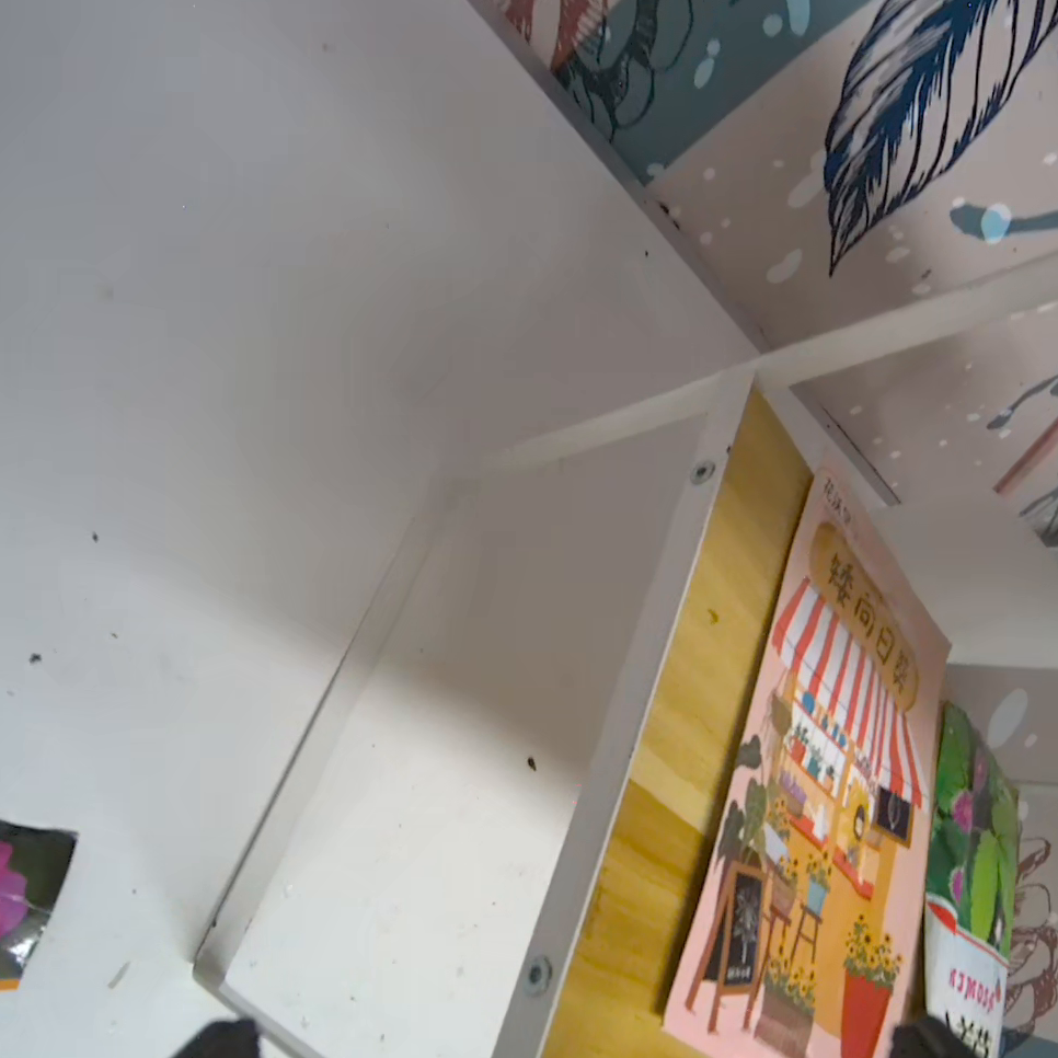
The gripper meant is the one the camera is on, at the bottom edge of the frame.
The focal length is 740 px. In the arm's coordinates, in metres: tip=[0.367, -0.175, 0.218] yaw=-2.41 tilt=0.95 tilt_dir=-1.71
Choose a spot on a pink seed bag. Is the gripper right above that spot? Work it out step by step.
Pink seed bag: at (821, 805)
Where the gripper would land: (108, 840)
Offset right in the image ≈ 0.140 m
Offset up in the image ≈ 0.012 m
Image right, in the arm's axes = (cos(yaw), sin(yaw)) = (cos(-2.41), sin(-2.41)) = (-0.744, -0.668)
Image up, in the arm's axes = (-sin(yaw), cos(yaw)) = (0.668, -0.744)
Move = offset right · image right + offset up · image up = 0.140 · (-0.744, -0.668) + 0.012 · (0.668, -0.744) = (-0.096, -0.102) m
Goal = tip + move = (0.367, -0.175) + (-0.096, -0.102) = (0.271, -0.277) m
Distance to move = √((-0.096)² + (-0.102)²) = 0.140 m
Lined up (within 0.02 m)? 0.140 ≥ 0.02, so no
